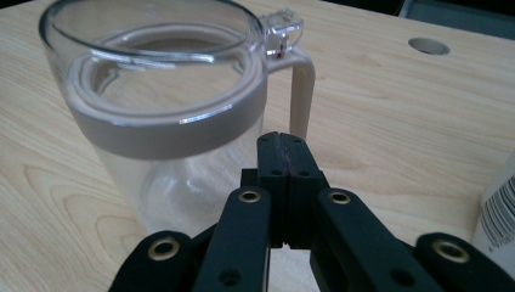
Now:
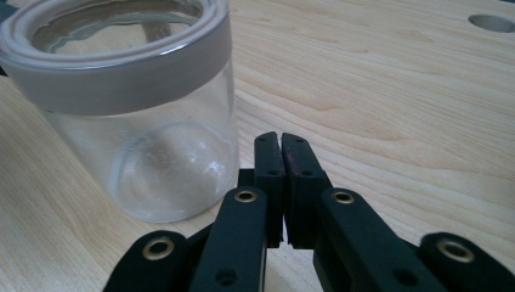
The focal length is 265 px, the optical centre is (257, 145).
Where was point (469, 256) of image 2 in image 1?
on the gripper
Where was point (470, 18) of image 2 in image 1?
[410, 42]
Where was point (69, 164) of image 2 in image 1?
[24, 228]
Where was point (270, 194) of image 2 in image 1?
on the gripper
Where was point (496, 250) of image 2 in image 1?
hidden
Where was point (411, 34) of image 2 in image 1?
[361, 59]
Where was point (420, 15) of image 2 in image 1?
[368, 39]
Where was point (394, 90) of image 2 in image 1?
[351, 117]
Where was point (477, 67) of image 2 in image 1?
[420, 89]
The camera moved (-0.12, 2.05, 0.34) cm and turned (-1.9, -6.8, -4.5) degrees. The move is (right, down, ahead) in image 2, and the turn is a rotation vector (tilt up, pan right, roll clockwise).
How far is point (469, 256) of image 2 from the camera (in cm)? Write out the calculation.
Match in image 1: it moves with the camera, so can't triangulate
Depth ≈ 5.3 cm
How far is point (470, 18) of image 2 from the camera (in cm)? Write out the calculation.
Match in image 1: (410, 42)
Lens distortion: small
Without the rotation = (410, 42) rotated by (1.9, 6.8, 4.5) degrees = (467, 37)
Disparity in y = 37 - 18 = 19 px
Pixels from centre = 37 - 145 = -108 px
Depth = (focal length · move down - pixels from centre · move ahead) / disparity = (265 · 2.05 - (-108) · 0.34) / 19 = (543.25 - (-36.72)) / 19 = 579.97 / 19 = 30.5 cm
